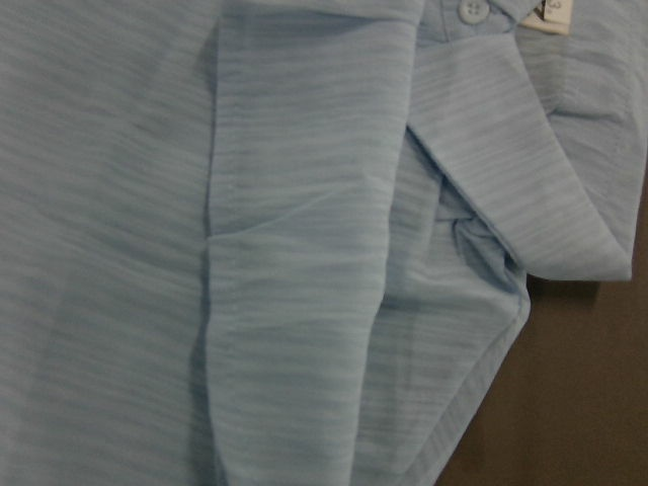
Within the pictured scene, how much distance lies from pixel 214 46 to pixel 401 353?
12.5cm

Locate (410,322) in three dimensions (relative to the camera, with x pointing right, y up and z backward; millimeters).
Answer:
(29, -27, -157)

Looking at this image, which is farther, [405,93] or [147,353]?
[405,93]

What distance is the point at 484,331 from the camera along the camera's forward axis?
161 mm

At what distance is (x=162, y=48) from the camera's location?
0.16 meters

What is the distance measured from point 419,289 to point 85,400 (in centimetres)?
10.9

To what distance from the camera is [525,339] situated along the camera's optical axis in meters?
0.17

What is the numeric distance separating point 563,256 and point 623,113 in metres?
0.07

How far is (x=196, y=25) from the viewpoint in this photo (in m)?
0.17

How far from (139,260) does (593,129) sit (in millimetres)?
178

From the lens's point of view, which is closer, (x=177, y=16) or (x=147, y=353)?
(x=147, y=353)

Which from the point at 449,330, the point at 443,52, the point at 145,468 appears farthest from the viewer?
the point at 443,52

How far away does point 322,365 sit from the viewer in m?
0.15

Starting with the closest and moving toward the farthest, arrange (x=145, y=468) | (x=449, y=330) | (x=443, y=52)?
(x=145, y=468) → (x=449, y=330) → (x=443, y=52)

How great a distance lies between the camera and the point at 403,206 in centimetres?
16.6

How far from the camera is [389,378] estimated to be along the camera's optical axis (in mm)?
153

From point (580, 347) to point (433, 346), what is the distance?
59 mm

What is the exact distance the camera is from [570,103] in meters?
0.19

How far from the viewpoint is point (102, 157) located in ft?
0.50

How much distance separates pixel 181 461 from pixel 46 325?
5.7 cm

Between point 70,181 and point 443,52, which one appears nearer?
point 70,181

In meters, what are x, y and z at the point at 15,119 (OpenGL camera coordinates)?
(-0.099, 0.039, -0.150)

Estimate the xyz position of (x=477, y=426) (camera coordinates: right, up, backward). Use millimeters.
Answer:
(52, -63, -160)
